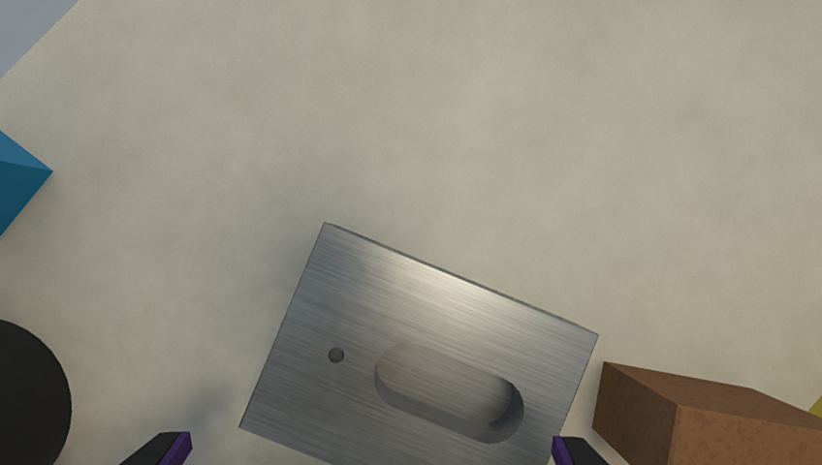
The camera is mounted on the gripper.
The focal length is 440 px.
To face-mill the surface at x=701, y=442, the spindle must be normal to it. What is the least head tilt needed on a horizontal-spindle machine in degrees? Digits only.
90
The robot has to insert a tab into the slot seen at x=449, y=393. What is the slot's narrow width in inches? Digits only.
0.8
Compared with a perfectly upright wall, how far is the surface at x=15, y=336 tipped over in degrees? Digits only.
10
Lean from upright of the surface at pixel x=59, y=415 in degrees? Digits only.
10
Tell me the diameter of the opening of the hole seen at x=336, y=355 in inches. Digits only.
0.2
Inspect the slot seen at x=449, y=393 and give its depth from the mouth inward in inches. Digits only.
0.6
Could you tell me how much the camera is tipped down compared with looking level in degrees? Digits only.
88
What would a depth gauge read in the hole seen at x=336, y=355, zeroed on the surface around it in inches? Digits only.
0.3
